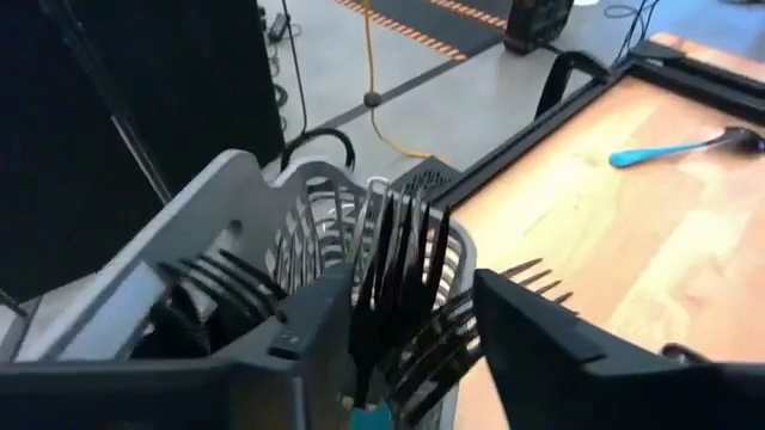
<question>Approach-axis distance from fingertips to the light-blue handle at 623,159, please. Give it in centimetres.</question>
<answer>32 cm more.</answer>
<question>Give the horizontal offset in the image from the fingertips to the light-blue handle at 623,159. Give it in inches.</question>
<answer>10 in to the right, more or less.</answer>
